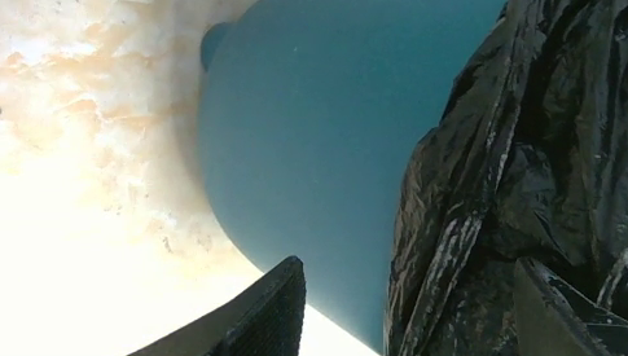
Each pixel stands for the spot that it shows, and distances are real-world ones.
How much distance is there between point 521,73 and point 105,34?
24.0cm

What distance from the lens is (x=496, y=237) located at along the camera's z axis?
0.148 m

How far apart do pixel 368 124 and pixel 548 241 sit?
0.089 meters

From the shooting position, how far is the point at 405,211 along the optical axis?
176 mm

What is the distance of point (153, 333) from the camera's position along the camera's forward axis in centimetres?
36.8

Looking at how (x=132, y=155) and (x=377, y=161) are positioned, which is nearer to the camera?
(x=377, y=161)

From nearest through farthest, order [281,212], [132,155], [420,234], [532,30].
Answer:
1. [532,30]
2. [420,234]
3. [281,212]
4. [132,155]

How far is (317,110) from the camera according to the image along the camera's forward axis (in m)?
0.231

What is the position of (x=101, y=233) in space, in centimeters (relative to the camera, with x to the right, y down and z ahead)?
(-11.6, 3.2, 33.5)

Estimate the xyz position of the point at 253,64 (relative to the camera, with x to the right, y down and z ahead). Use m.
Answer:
(-0.028, -0.055, 0.280)

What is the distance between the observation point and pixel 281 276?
0.130 meters

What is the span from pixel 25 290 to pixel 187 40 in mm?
160

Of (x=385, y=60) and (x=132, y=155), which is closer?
(x=385, y=60)

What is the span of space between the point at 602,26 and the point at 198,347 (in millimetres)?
115

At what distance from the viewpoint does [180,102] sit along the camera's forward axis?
34.7 cm

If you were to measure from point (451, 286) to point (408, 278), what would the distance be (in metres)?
0.017

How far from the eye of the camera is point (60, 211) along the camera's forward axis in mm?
320

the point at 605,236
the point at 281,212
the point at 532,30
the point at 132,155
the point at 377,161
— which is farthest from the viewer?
the point at 132,155

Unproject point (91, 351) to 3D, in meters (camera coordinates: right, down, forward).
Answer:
(-0.127, 0.101, 0.346)

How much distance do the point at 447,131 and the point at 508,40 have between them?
3.1cm

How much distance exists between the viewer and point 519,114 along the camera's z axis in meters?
0.143

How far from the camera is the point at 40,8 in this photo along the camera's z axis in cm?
29.5
